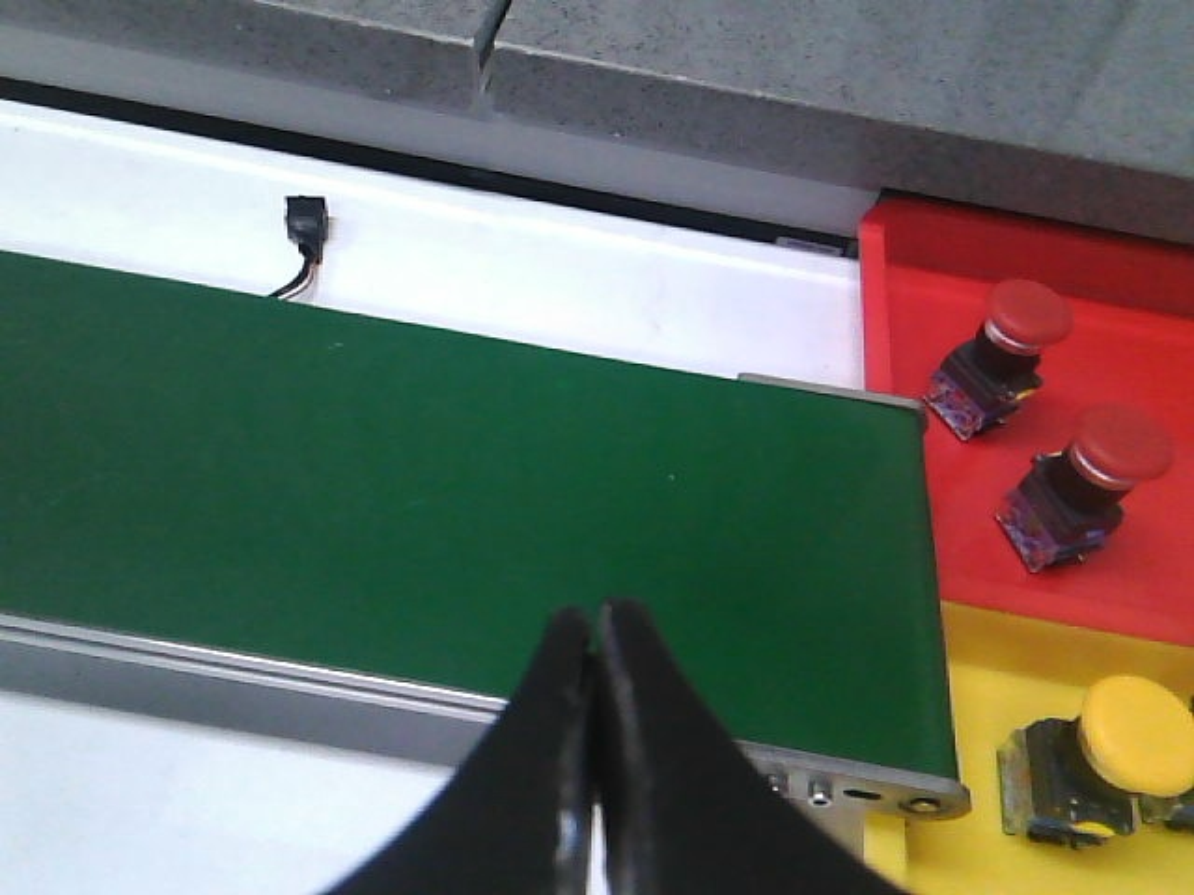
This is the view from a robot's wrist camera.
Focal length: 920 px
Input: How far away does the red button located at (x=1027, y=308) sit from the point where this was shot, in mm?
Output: About 407 mm.
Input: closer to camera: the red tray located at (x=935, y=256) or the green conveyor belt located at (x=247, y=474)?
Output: The green conveyor belt.
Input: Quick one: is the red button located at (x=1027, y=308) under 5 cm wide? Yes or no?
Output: Yes.
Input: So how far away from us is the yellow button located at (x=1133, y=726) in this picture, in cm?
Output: About 29.1 cm.
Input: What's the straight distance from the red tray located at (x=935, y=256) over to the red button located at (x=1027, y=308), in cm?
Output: About 12.3 cm.
